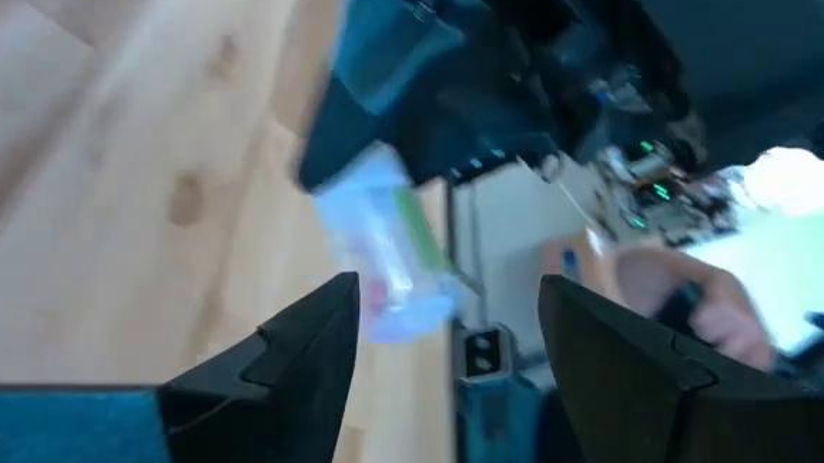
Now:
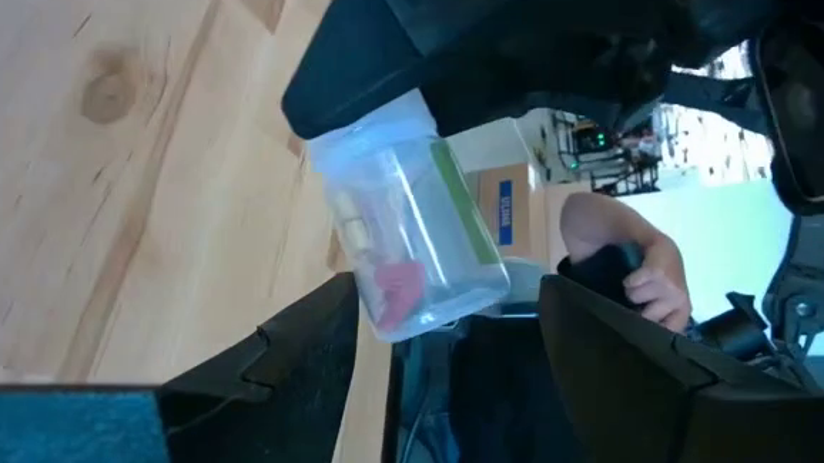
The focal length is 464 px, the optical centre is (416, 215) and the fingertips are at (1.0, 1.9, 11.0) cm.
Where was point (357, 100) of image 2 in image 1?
[342, 158]
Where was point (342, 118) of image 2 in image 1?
[330, 171]
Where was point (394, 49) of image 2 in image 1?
[359, 117]
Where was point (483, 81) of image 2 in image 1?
[443, 134]
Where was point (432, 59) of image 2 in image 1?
[384, 120]
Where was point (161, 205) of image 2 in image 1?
[232, 283]
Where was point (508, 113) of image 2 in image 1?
[472, 158]
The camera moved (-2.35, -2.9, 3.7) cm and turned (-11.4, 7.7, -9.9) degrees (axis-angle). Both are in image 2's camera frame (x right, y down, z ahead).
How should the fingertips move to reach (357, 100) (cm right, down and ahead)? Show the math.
Same point in image 1: (342, 158)
Lens distortion: small
Corrected for the turn = (342, 158) rotated by (11.4, -7.7, 9.9) degrees = (291, 39)
Disparity in x = 291 - 357 = -66 px
Pixels from centre = 291 - 416 = -125 px
Depth = (focal length * move right - pixels from centre * move ahead) / disparity = (464 * (-2.35) - (-125) * 3.7) / (-66) = (-1090.4 - (-462.5)) / (-66) = -627.9 / (-66) = 9.5 cm
Right of the camera = (x - centre x) * depth / focal length = (357 - 416) * 9.5 / 464 = -1.2 cm
Down from the camera = (y - centre y) * depth / focal length = (100 - 215) * 9.5 / 464 = -2.4 cm
From the fingertips = (right, down, depth) - fingertips = (-1.2, -2.4, 9.5) - (1.0, 1.9, 11.0) = (-2.2, -4.3, -1.5) cm
Would closing now pinch that exact spot? no
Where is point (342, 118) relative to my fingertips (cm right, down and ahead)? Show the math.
Same point in image 1: (330, 171)
Lens distortion: small
Corrected for the turn = (330, 171) rotated by (11.4, -7.7, 9.9) degrees = (276, 51)
Disparity in y = 51 - 118 = -67 px
Pixels from centre = 51 - 215 = -164 px
Depth = (focal length * move down - pixels from centre * move ahead) / disparity = (464 * (-2.9) - (-164) * 3.7) / (-67) = (-1345.6 - (-606.8)) / (-67) = -738.8 / (-67) = 11.0 cm
Right of the camera = (x - centre x) * depth / focal length = (342 - 416) * 11.0 / 464 = -1.8 cm
Down from the camera = (y - centre y) * depth / focal length = (118 - 215) * 11.0 / 464 = -2.3 cm
From the fingertips = (right, down, depth) - fingertips = (-1.8, -2.3, 11.0) - (1.0, 1.9, 11.0) = (-2.8, -4.2, 0.0) cm
Would closing now pinch that exact spot? no
